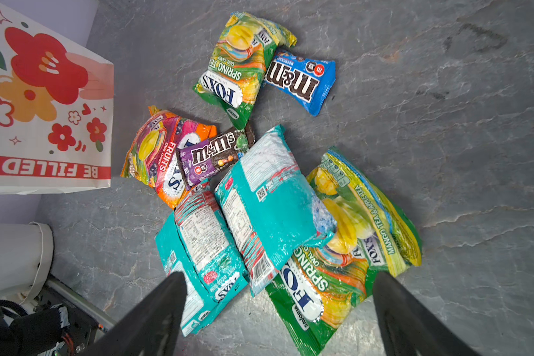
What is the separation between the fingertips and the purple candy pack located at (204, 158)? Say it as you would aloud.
Ten inches.

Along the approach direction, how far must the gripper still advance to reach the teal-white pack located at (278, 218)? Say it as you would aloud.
Four inches.

